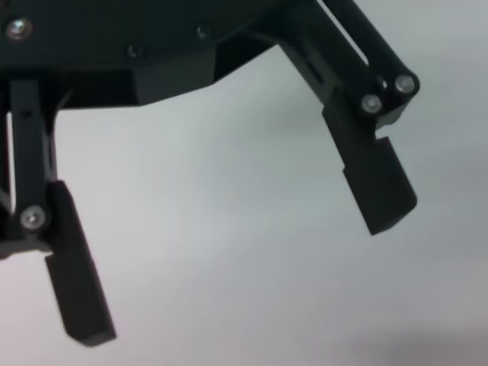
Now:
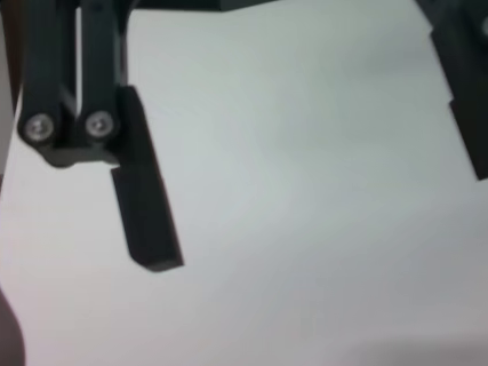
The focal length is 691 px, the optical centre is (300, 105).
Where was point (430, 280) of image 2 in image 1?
[322, 308]
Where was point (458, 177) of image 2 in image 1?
[349, 212]
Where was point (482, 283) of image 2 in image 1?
[368, 308]
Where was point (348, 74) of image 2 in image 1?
[251, 120]
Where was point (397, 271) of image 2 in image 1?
[293, 302]
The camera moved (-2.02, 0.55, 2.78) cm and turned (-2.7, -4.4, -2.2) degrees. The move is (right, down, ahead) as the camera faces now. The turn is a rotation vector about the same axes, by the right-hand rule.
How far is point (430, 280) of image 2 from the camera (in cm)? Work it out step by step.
Same point in image 1: (322, 308)
Lens distortion: small
Without the rotation = (322, 308) rotated by (2.7, 4.4, 2.2) degrees = (368, 276)
Parallax in x = 368 - 430 = -62 px
Pixels from centre = 368 - 300 = 68 px
Depth = (focal length * move right - pixels from centre * move ahead) / parallax = (691 * (-2.02) - 68 * 2.78) / (-62) = (-1395.82 - 189.04) / (-62) = -1584.86 / (-62) = 25.6 cm
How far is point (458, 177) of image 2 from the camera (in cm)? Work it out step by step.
Same point in image 1: (349, 212)
Lens distortion: small
Without the rotation = (349, 212) rotated by (2.7, 4.4, 2.2) degrees = (399, 182)
Parallax in x = 399 - 458 = -59 px
Pixels from centre = 399 - 300 = 99 px
Depth = (focal length * move right - pixels from centre * move ahead) / parallax = (691 * (-2.02) - 99 * 2.78) / (-59) = (-1395.82 - 275.22) / (-59) = -1671.04 / (-59) = 28.3 cm
